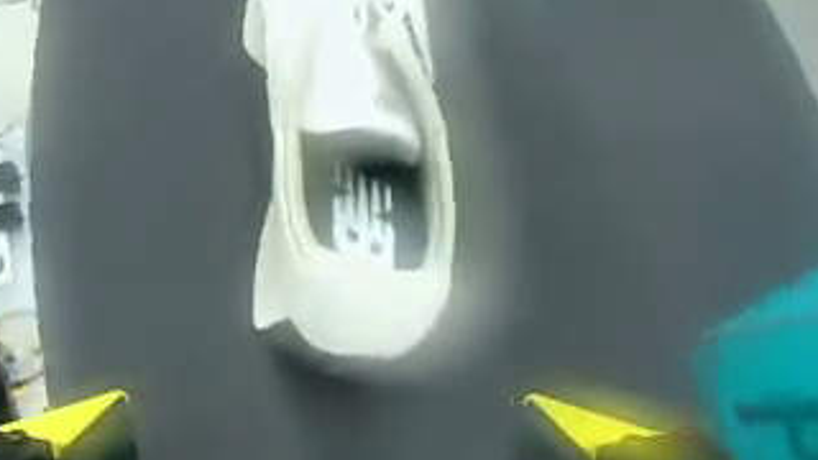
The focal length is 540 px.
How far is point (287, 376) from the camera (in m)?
0.27
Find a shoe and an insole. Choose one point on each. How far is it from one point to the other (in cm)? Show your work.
Shoe: at (341, 16), depth: about 23.7 cm
Insole: at (364, 203), depth: about 23.6 cm
Difference across the image: about 8.6 cm
Depth difference = 23.7 - 23.6 = 0.1 cm
Total distance = sqrt(difference across the image^2 + depth difference^2) = sqrt(8.6^2 + 0.1^2) = 8.6 cm
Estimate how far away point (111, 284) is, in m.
0.27
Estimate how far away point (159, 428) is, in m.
0.25
